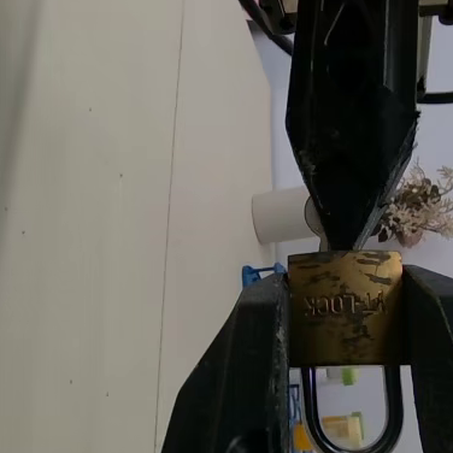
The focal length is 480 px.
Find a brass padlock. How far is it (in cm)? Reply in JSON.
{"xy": [345, 293], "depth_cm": 9.5}
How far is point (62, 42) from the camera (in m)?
0.269
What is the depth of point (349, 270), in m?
0.095
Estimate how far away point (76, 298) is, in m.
0.254
